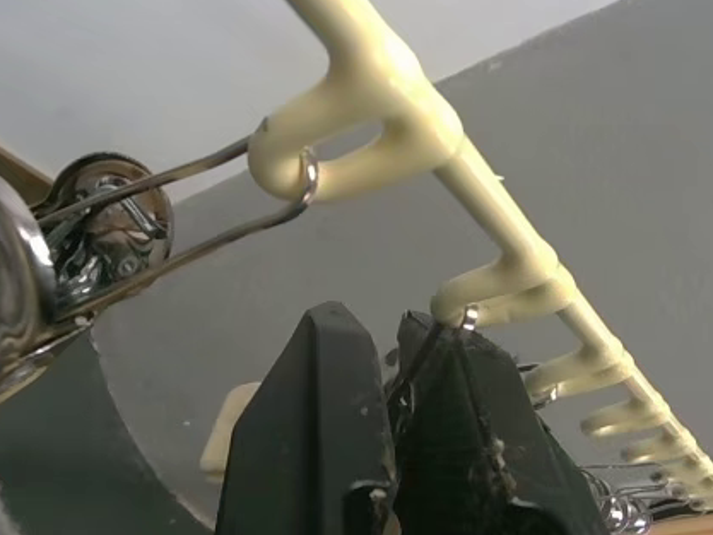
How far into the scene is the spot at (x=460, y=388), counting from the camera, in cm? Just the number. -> 7.7
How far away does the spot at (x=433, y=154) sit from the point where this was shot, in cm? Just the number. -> 8.0
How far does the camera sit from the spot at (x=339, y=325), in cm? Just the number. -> 8.3
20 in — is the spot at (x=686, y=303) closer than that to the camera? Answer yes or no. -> No
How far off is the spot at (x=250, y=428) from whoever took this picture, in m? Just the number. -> 0.071
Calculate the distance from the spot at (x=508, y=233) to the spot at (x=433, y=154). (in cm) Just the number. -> 2.0
